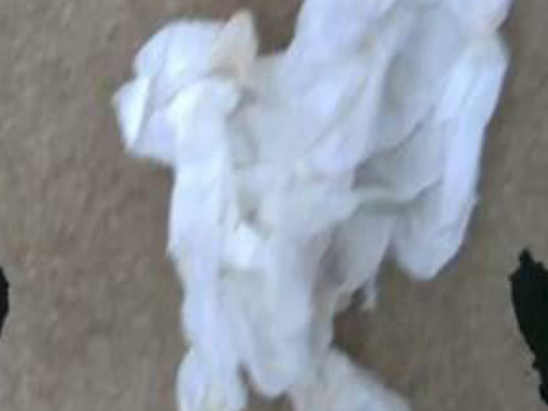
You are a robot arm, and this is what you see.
the crumpled tissue located at column 315, row 162 distance from viewpoint: 13.9 centimeters
the spot at pixel column 28, row 192 depth value: 17.5 centimeters
range to the spot at pixel column 155, row 338: 17.1 centimeters
depth at the spot at pixel column 415, row 400: 16.0 centimeters
the spot at pixel column 542, row 144 range from camera: 15.5 centimeters
distant one of the spot at pixel column 105, row 339, the spot at pixel column 221, row 161: The spot at pixel column 105, row 339
the spot at pixel column 198, row 261 distance to camera: 14.5 centimeters
